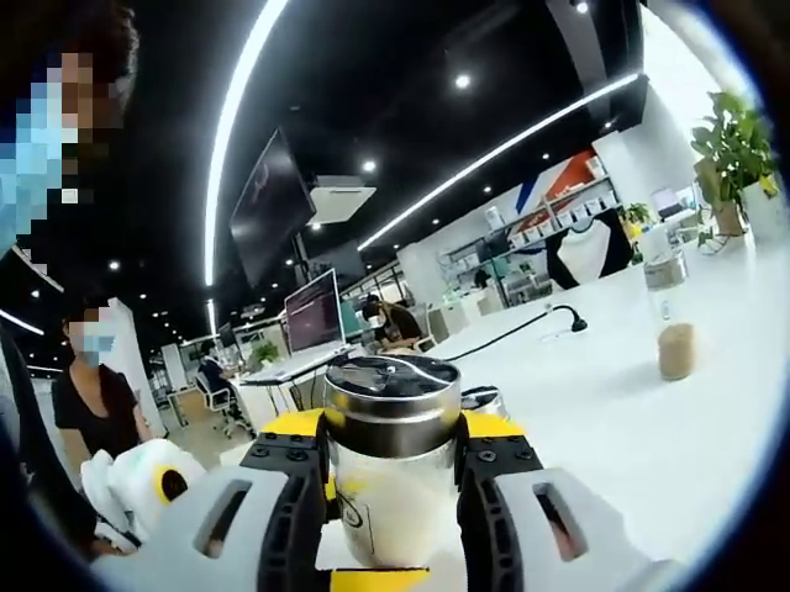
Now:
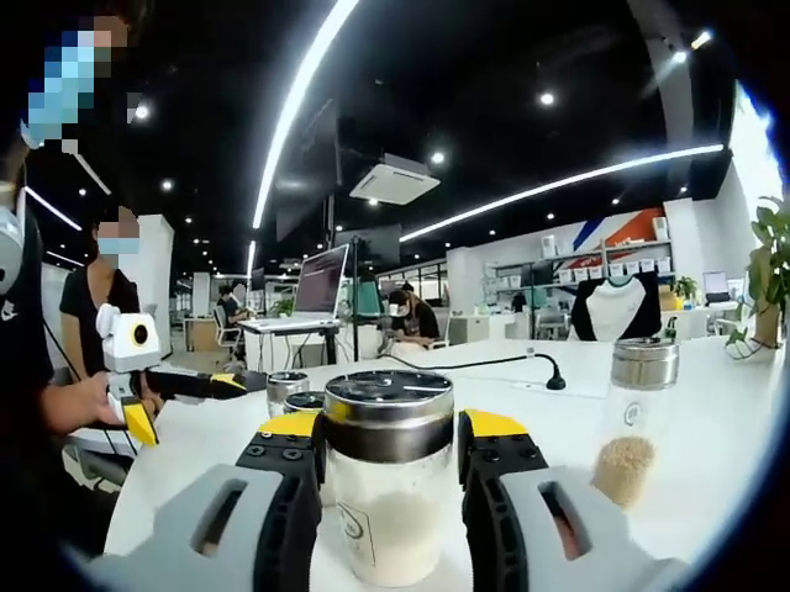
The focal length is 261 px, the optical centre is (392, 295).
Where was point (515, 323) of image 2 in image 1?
[486, 298]
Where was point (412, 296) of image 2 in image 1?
[384, 304]
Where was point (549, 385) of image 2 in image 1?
[574, 328]
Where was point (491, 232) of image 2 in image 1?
[435, 221]
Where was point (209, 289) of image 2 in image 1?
[180, 359]
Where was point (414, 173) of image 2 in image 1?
[349, 187]
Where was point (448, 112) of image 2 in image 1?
[369, 119]
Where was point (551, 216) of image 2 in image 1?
[488, 189]
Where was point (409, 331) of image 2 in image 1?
[392, 337]
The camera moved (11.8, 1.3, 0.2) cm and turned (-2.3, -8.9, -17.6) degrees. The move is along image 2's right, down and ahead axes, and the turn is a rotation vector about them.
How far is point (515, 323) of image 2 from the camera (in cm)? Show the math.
Same point in image 1: (486, 298)
Lens distortion: too large to triangulate
Estimated depth ≈ 372.5 cm
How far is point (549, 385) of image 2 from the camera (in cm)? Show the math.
Same point in image 1: (574, 328)
Lens distortion: too large to triangulate
Estimated depth ≈ 37.4 cm
